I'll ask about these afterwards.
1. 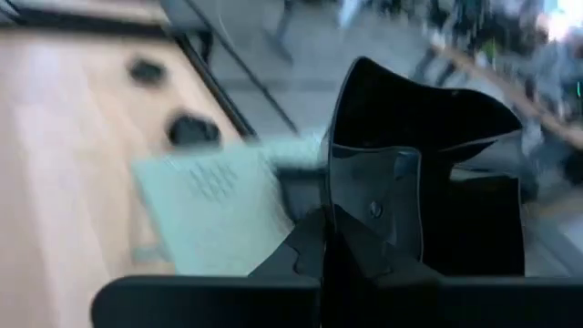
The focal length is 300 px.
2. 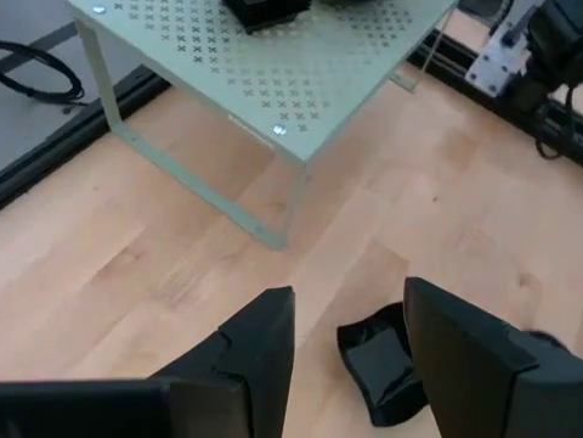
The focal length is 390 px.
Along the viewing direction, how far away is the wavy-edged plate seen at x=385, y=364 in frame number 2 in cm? 34.6 cm
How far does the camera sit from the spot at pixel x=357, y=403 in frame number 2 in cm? 34.0 cm
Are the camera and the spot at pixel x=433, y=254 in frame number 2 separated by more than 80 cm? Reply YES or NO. NO
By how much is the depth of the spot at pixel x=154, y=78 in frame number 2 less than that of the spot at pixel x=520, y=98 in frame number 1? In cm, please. 155.4 cm
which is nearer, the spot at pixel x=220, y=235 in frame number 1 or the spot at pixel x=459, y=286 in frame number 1 the spot at pixel x=459, y=286 in frame number 1
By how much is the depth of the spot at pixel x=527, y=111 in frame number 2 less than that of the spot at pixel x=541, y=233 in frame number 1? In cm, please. 164.2 cm
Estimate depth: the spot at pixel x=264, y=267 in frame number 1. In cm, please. 6.2 cm
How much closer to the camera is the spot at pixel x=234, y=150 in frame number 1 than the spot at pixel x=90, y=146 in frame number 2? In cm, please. 13.8 cm
